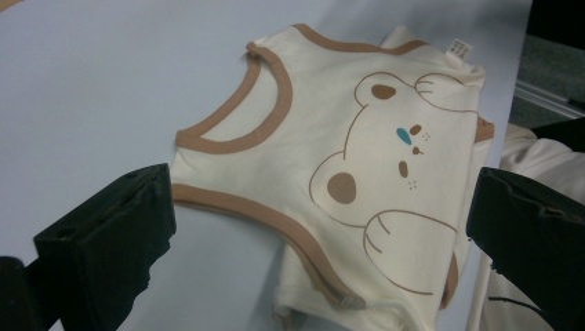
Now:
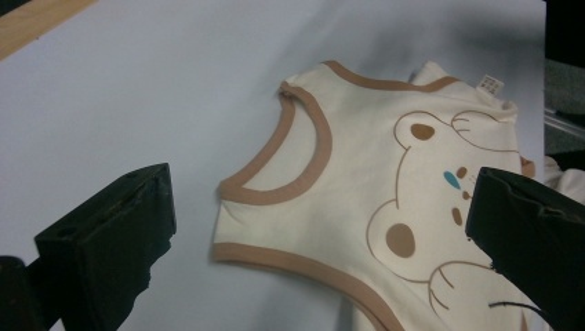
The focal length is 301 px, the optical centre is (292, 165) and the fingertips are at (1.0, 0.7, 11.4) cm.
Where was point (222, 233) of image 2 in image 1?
[175, 177]
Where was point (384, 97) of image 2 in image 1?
[350, 59]
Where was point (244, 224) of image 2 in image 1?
[196, 169]
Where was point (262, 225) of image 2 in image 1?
[213, 171]
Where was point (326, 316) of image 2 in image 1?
[264, 254]
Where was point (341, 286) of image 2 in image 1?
[276, 224]
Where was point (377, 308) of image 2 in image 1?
[307, 245]
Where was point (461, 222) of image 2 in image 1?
[407, 175]
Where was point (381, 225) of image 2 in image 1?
[325, 174]
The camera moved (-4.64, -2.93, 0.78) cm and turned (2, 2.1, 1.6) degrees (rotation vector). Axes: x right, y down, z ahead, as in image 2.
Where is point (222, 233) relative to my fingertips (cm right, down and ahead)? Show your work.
In image 1: (175, 177)
Lens distortion: small
Without the rotation = (175, 177) rotated by (-2, -2.1, -1.6) degrees = (162, 191)
Parallax in x = 162 - 222 = -60 px
Pixels from centre = 162 - 292 = -130 px
Depth = (focal length * move right - pixels from centre * move ahead) / parallax = (301 * (-4.64) - (-130) * 0.78) / (-60) = (-1396.64 - (-101.4)) / (-60) = -1295.24 / (-60) = 21.6 cm
Right of the camera = (x - centre x) * depth / focal length = (222 - 292) * 21.6 / 301 = -5.0 cm
Down from the camera = (y - centre y) * depth / focal length = (233 - 165) * 21.6 / 301 = 4.9 cm
From the fingertips = (right, down, depth) - fingertips = (-5.0, 4.9, 21.6) - (1.0, 0.7, 11.4) = (-6.0, 4.2, 10.2) cm
Is that point where the fingertips would close? no
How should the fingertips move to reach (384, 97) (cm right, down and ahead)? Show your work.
In image 1: (350, 59)
Lens distortion: small
Without the rotation = (350, 59) rotated by (-2, -2.1, -1.6) degrees = (335, 70)
Parallax in x = 335 - 384 = -49 px
Pixels from centre = 335 - 292 = 43 px
Depth = (focal length * move right - pixels from centre * move ahead) / parallax = (301 * (-4.64) - 43 * 0.78) / (-49) = (-1396.64 - 33.54) / (-49) = -1430.18 / (-49) = 29.2 cm
Right of the camera = (x - centre x) * depth / focal length = (384 - 292) * 29.2 / 301 = 8.9 cm
Down from the camera = (y - centre y) * depth / focal length = (97 - 165) * 29.2 / 301 = -6.6 cm
From the fingertips = (right, down, depth) - fingertips = (8.9, -6.6, 29.2) - (1.0, 0.7, 11.4) = (7.9, -7.3, 17.8) cm
Is that point where the fingertips would close? no
